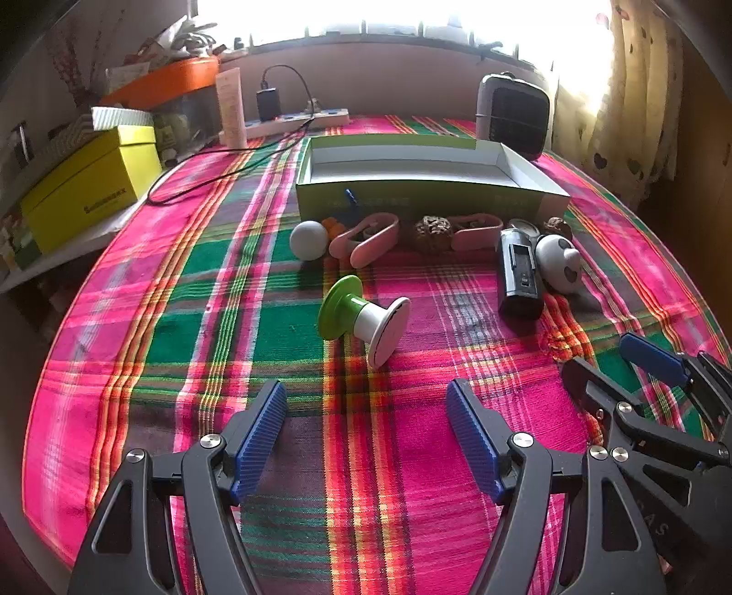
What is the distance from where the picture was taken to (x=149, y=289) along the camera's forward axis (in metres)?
0.17

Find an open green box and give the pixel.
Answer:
(425, 195)

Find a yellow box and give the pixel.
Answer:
(91, 187)

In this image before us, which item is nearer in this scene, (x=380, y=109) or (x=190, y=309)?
(x=190, y=309)

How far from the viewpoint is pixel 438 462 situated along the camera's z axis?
101mm

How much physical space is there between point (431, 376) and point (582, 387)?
8.0 centimetres

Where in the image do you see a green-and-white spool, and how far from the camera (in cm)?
[363, 316], 12.0 cm

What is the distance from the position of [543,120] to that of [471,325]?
15.31 inches

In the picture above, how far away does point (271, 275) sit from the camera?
17.5 centimetres

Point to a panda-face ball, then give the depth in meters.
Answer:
[560, 263], 0.158 meters

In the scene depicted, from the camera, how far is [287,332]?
14.5cm

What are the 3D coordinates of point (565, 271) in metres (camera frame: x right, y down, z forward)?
(0.136, -0.027, 0.157)

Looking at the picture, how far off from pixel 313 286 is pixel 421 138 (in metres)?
0.24

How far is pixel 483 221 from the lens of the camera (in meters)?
0.19

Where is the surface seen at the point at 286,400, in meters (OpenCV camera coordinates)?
(-0.036, 0.040, 0.119)

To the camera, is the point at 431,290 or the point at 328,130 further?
the point at 328,130

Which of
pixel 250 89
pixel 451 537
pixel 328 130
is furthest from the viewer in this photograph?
pixel 250 89

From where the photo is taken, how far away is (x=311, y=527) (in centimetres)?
8.3

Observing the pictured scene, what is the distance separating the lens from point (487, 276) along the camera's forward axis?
17.3 centimetres

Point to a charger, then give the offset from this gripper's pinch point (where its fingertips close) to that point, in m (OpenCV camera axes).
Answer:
[267,105], offset (-0.186, -0.426, 0.277)

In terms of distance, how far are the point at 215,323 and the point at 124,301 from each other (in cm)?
10.3

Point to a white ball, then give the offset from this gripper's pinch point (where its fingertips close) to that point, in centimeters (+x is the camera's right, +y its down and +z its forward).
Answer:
(309, 240), offset (-3.5, -7.9, 4.1)

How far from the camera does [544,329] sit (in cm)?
14.3
